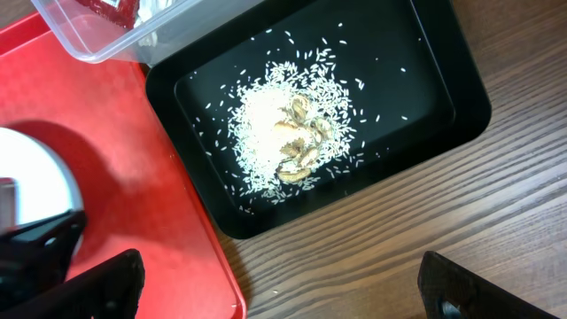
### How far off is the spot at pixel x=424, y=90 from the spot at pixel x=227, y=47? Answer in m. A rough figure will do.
0.20

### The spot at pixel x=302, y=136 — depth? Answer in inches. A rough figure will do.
11

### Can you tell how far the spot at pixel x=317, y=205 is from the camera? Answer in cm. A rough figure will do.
29

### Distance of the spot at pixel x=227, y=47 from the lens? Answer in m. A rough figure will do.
0.28

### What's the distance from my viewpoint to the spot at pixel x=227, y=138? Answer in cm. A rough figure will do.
30

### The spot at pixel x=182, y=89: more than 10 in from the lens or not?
yes

